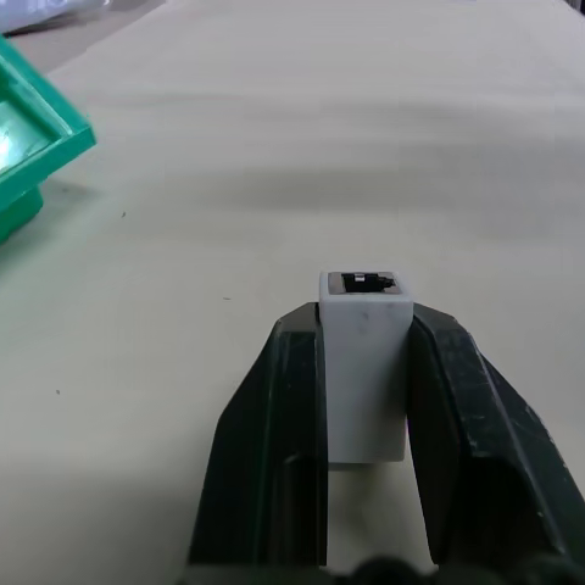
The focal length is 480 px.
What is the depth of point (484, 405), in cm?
6.4
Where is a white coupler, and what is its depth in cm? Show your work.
Position in the image: (365, 366)
Endpoints: (366, 272), (366, 463)
Span in the image = 463 − 272 = 191 px
Physical span ≈ 3.7 cm
Depth = focal length × physical span ÷ span in the image = 480 × 3.7 ÷ 191 = 9.3 cm
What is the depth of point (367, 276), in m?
0.094
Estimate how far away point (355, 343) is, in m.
0.086
